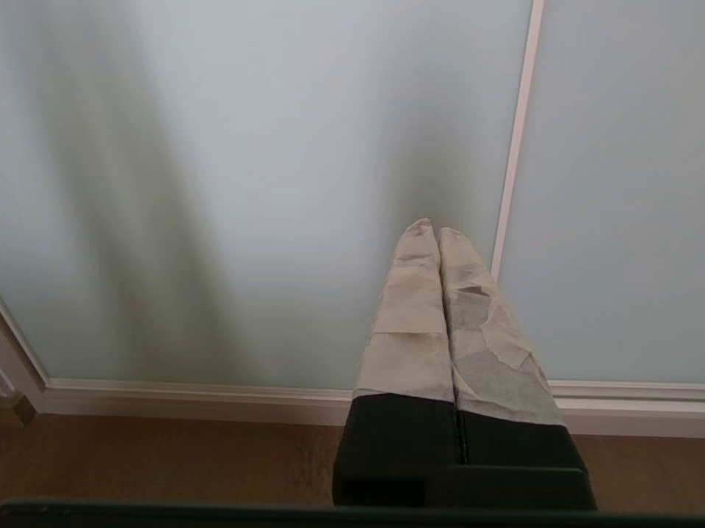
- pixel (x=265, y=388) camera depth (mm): 933
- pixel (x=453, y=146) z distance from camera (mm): 601
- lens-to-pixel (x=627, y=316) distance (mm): 734
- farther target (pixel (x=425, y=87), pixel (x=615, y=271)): pixel (x=615, y=271)
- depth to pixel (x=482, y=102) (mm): 564
